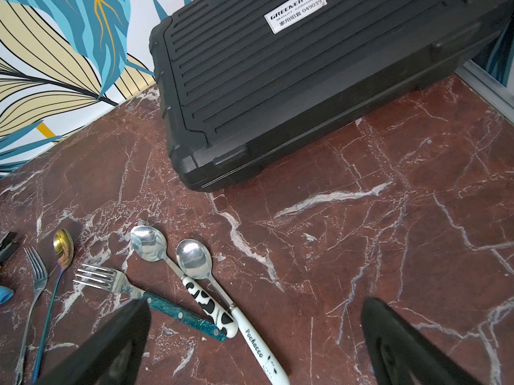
Query: If the arm on the image's left takes whichever of the two is further left, which does it take, the teal-handled fork near (103, 278) or the white-handled spoon near (192, 254)?
[A] the white-handled spoon [B] the teal-handled fork
Result: B
Query: If the image is rotated 180 degrees, which side of the white-handled spoon near (192, 254) does the teal-handled fork near (103, 278) end up on: right or left?
[A] right [B] left
Result: A
Query: Suppose the cow-patterned spoon near (148, 243) gets nudged to the left in the picture; would it end up more centred?
[A] yes [B] no
Result: B
